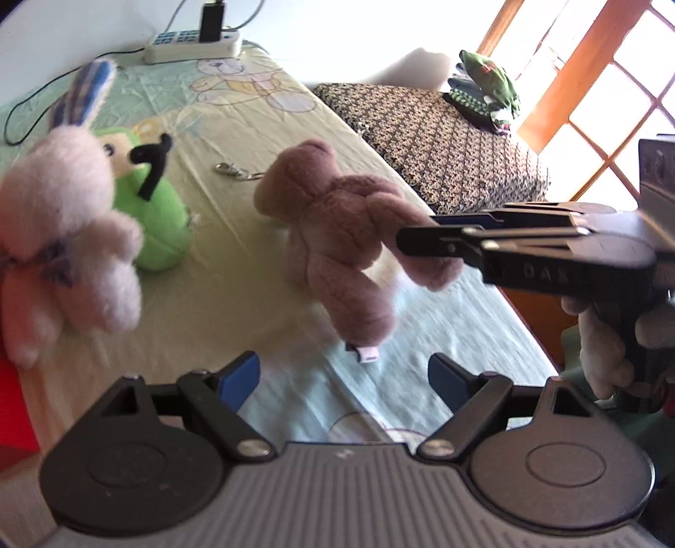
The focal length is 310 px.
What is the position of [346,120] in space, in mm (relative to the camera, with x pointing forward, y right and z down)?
(615, 3, -342)

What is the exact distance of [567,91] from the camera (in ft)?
2.699

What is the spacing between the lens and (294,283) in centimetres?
21.4

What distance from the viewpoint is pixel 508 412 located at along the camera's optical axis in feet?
0.270

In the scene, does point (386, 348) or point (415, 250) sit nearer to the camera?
point (415, 250)

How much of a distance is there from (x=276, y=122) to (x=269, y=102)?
0.048 meters

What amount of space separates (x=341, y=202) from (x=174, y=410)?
0.142 meters

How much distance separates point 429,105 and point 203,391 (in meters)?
0.954

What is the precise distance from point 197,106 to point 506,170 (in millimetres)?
765

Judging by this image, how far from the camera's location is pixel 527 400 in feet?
0.264

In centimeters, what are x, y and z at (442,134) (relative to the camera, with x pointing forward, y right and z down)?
(71.3, 24.9, -36.8)

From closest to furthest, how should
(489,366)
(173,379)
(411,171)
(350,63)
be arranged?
(173,379), (489,366), (411,171), (350,63)

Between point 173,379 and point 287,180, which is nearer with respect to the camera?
point 173,379

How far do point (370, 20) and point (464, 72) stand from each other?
1.225ft

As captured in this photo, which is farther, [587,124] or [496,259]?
[587,124]

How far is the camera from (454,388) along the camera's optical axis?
0.111 meters

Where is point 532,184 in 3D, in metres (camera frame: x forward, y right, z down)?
(0.835, 0.595, -0.301)

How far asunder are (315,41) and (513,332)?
2.396 ft

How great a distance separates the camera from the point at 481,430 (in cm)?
6.6

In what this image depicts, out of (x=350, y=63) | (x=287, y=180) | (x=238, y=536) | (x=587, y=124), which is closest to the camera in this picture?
(x=238, y=536)

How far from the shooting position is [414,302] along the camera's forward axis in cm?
23.9

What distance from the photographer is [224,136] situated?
27.9 centimetres

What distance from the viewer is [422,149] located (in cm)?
62.9
